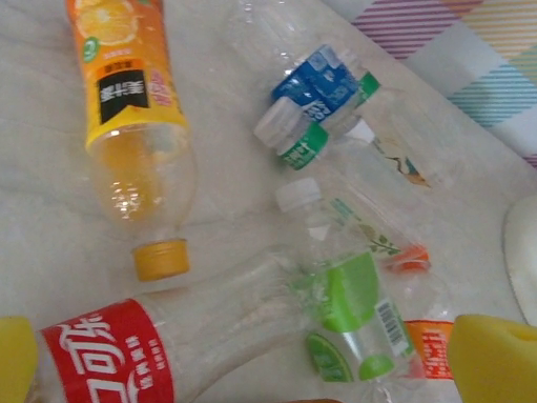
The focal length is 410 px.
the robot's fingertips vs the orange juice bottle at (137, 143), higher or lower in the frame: Lower.
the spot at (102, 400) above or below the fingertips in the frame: Below.
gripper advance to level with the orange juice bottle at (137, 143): 15 cm.
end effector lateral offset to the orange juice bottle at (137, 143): Left by 6 cm.
